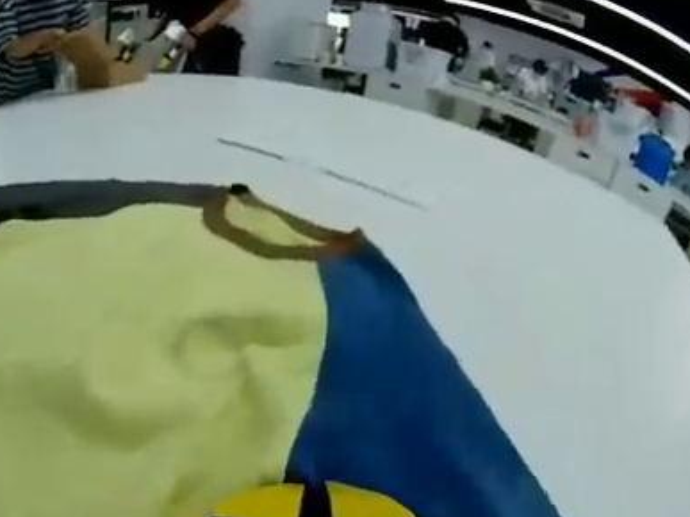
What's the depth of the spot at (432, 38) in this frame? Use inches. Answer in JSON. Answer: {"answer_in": 148.8}
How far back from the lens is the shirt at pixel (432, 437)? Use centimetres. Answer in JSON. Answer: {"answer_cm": 14.4}
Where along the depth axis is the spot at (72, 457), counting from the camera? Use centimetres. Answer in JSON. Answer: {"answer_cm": 10.6}
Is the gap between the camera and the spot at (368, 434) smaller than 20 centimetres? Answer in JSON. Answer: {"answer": true}
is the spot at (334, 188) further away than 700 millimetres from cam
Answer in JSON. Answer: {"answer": false}
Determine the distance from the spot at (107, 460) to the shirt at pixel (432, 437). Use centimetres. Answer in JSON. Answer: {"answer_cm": 13.5}
